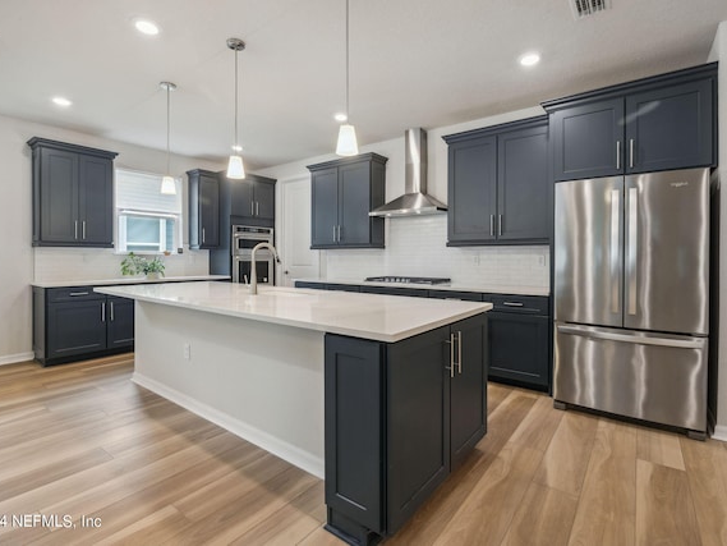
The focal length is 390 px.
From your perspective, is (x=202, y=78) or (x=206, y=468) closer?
(x=206, y=468)

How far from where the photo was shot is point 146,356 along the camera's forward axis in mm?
3615

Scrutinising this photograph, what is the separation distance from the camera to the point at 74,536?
1.69 m

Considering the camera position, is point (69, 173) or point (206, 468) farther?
point (69, 173)

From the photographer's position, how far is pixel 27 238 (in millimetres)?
4540

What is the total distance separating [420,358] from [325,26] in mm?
2280

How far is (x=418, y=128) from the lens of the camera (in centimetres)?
462

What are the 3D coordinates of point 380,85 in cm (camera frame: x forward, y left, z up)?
(350, -15, 170)

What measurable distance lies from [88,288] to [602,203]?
17.2 ft

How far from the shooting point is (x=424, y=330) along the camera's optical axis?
5.65ft

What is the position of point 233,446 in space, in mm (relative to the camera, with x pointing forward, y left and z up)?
(2476, 826, -1103)

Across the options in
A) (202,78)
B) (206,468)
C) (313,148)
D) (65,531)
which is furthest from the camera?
(313,148)

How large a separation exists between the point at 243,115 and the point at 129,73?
117 cm

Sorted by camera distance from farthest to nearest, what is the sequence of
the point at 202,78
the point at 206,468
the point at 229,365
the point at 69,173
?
the point at 69,173 → the point at 202,78 → the point at 229,365 → the point at 206,468

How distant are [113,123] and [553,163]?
4.73 meters

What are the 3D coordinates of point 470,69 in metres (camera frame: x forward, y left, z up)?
(3.20, -0.89, 1.68)

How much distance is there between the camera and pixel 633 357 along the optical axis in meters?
2.76

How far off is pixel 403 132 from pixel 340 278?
2243mm

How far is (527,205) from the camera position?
374cm

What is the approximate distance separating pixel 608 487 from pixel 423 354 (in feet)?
4.18

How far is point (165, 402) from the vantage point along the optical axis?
3225 millimetres

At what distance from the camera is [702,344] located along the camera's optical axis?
8.32 ft

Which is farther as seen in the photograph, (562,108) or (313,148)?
(313,148)
